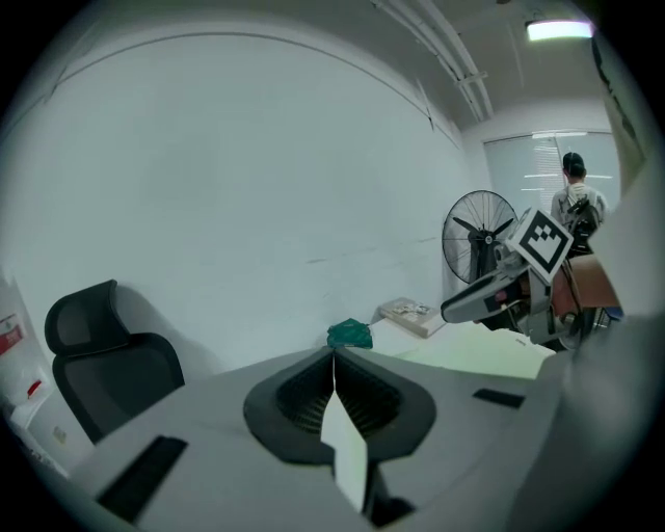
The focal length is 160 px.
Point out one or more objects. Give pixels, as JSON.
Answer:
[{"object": "person", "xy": [575, 197]}]

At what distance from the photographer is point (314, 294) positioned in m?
0.563

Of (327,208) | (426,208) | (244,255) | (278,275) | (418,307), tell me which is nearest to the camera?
(244,255)

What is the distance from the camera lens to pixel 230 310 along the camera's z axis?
1.385 feet

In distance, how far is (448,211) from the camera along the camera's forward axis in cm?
114.8

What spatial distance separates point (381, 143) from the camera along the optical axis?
673mm

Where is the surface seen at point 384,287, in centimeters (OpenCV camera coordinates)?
(26.4, 10.1, 75.9)

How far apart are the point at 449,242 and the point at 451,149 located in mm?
1150

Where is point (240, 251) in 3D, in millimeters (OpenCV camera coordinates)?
(-272, -45, 428)

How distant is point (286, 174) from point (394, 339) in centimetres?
70.5

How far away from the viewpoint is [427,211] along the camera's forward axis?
37.05 inches

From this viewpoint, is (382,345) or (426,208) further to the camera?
(426,208)

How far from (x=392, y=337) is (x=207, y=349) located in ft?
2.128

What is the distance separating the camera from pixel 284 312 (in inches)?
20.08

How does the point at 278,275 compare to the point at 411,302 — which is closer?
the point at 278,275

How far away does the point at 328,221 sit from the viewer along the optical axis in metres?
0.568

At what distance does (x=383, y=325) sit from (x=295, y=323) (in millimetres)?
372

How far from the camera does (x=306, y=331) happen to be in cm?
55.6
